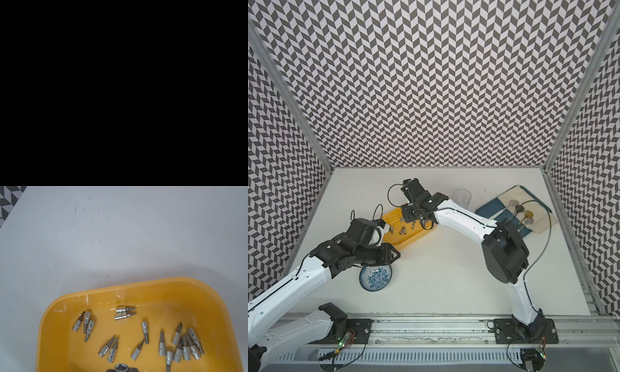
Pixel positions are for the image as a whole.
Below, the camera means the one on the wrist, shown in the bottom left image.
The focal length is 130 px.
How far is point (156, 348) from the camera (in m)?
0.206
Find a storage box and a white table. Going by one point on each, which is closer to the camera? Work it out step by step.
Storage box: at (215, 339), depth ≈ 16.3 cm
White table: at (99, 238), depth ≈ 28.0 cm
Compare the depths: 16.3 < 28.0
Closer to the camera: storage box
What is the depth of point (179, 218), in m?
0.248
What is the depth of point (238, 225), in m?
0.223
